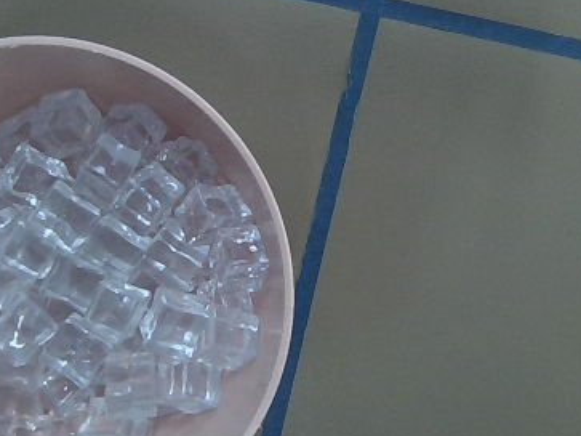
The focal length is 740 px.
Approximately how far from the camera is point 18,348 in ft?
1.08

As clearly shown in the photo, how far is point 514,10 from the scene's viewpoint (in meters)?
0.38

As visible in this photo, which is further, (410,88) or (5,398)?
(410,88)

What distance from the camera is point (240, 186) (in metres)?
0.32

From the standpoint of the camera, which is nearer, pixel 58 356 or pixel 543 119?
pixel 58 356

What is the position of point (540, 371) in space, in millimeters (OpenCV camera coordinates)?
(127, 78, 386)

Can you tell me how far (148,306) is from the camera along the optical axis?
1.067ft

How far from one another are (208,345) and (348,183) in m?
0.11

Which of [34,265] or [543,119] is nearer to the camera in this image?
[34,265]

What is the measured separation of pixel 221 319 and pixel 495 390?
0.501 ft

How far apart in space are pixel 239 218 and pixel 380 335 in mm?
106

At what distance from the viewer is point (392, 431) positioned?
0.39m

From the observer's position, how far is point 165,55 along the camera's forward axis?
377 millimetres

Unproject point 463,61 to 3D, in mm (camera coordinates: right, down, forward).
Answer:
(87, -79, 381)

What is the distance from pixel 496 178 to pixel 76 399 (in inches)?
9.15

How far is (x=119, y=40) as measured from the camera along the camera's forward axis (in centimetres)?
37.7

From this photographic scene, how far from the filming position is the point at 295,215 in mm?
381

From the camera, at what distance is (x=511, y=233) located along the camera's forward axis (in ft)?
1.26

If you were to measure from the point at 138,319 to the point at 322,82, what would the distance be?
0.498ft

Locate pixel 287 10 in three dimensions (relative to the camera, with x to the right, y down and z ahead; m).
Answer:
(-0.002, -0.106, 0.378)

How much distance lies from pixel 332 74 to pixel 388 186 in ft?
0.21
